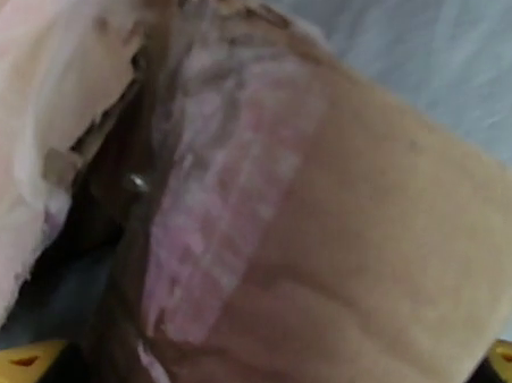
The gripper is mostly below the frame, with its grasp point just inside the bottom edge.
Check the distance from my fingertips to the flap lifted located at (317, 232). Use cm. 4
